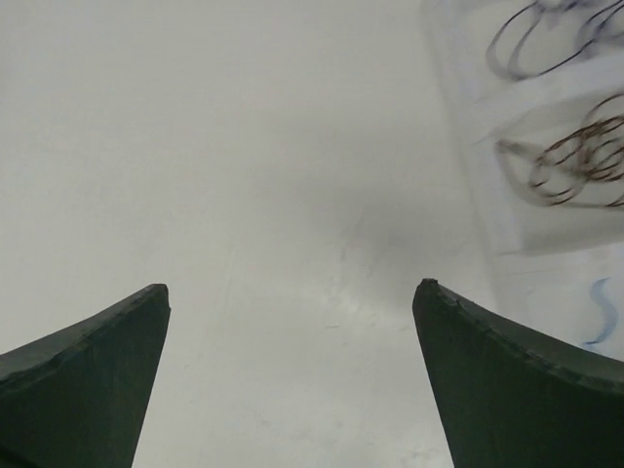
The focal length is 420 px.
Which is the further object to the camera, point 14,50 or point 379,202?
point 14,50

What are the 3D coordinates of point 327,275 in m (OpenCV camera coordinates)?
(0.014, 0.039, 0.399)

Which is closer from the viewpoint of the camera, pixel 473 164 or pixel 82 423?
pixel 82 423

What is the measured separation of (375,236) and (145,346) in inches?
11.32

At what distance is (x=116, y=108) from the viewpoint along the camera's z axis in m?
0.471

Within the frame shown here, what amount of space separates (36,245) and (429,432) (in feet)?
1.595

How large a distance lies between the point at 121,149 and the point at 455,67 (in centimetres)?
35.8

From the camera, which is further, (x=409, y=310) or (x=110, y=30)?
(x=110, y=30)

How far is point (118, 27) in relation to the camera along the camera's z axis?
18.62 inches

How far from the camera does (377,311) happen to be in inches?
15.16

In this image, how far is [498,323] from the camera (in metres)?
0.102

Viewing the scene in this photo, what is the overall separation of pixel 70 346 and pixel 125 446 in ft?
0.125

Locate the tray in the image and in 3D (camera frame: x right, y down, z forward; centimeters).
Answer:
(477, 195), at (14.0, -3.3, 36.3)

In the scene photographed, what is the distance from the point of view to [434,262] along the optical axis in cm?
37.2

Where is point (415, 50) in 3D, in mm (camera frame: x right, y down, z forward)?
(93, -164, 380)

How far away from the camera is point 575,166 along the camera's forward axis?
34.3 cm

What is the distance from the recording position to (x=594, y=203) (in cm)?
33.8

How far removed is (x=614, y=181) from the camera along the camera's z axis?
335 millimetres
